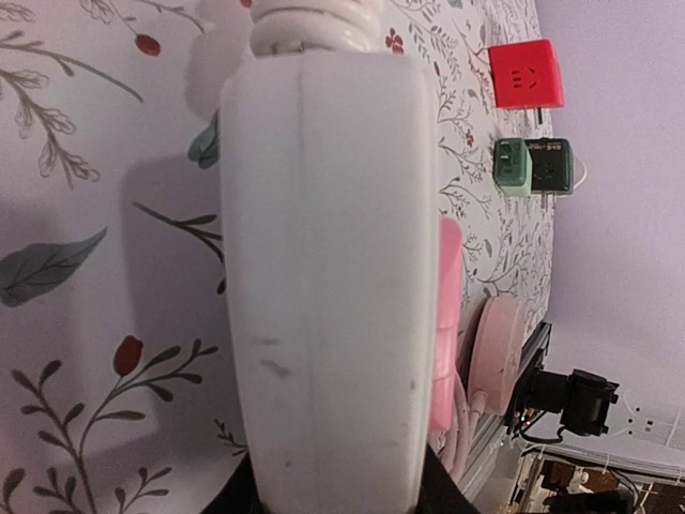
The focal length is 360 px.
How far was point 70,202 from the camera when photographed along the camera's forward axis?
71mm

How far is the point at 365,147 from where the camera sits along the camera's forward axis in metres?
0.04

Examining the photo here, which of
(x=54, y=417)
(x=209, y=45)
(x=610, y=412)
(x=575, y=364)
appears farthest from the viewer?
(x=575, y=364)

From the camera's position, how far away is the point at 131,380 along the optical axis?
8.5 cm

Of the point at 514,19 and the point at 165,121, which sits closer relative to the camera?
the point at 165,121

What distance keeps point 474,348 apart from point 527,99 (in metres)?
0.22

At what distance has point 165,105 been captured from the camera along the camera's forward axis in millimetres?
87

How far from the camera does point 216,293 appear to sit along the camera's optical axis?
0.10m

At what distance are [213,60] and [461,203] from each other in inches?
7.40

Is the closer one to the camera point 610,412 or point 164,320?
point 164,320

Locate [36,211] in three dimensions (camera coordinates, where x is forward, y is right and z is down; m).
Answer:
(0.064, -0.070, -0.009)

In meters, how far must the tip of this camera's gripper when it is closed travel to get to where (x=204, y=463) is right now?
0.05

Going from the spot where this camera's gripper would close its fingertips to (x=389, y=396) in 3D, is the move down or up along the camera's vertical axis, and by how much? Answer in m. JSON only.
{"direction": "up", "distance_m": 0.032}

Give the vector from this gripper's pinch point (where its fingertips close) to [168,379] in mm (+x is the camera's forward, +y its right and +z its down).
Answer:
(1, -50, -16)

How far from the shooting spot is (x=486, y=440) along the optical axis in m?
0.36

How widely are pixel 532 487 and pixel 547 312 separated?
2.820ft

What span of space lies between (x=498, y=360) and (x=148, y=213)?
25.9 centimetres

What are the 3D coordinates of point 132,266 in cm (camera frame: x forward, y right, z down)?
(8.5, -5.4, 0.4)

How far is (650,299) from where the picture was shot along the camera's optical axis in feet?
1.68

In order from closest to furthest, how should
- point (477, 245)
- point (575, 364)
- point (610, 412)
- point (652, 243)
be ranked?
point (477, 245), point (610, 412), point (652, 243), point (575, 364)

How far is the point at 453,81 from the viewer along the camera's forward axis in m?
0.22

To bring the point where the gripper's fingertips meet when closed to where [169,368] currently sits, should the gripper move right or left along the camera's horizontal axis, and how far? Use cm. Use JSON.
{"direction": "left", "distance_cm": 4.9}

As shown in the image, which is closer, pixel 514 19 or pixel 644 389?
pixel 514 19

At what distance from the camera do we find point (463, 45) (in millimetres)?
237

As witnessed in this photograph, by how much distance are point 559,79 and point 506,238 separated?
0.533 feet

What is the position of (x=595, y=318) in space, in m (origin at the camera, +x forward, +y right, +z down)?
(0.588, 0.504, 0.132)

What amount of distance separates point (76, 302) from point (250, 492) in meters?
0.06
